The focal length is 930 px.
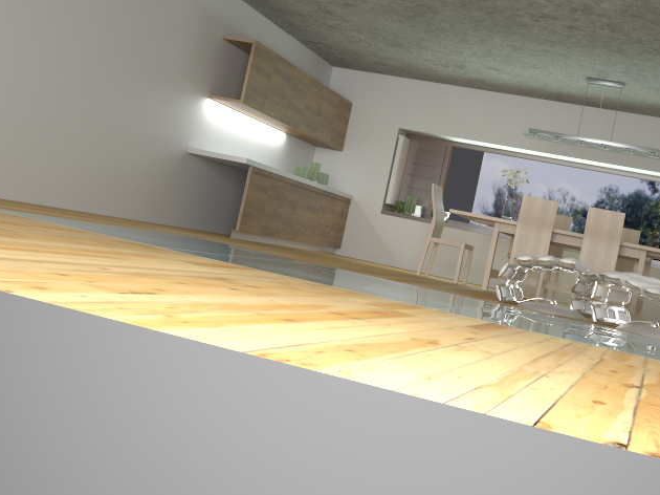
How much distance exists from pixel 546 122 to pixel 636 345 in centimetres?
710

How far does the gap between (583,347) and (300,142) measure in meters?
8.51

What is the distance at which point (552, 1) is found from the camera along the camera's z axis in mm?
7315

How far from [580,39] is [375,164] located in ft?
14.2

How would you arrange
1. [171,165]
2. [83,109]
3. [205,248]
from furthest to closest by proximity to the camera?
[171,165]
[83,109]
[205,248]

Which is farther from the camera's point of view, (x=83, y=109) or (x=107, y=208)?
(x=107, y=208)

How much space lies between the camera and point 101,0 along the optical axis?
7607mm

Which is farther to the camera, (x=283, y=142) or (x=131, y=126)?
(x=283, y=142)

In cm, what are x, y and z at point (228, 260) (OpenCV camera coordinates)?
(-52, 7, 483)

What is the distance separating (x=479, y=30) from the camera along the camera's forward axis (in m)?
8.78

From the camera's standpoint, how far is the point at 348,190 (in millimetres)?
12240

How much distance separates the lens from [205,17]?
9148 millimetres

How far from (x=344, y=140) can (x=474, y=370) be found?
10.3 meters

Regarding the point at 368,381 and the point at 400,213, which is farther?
the point at 400,213

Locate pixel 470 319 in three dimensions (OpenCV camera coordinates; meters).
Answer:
(0.62, 0.32, 4.06)

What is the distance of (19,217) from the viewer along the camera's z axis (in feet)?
15.9

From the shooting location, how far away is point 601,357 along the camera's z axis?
11.1ft

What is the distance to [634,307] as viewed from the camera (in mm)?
8912

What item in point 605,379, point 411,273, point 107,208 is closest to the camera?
point 605,379

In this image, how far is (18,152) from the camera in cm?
710

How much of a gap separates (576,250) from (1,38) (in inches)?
246

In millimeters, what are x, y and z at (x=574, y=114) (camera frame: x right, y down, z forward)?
(3038, -1646, 11295)

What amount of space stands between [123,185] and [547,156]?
5.68 meters
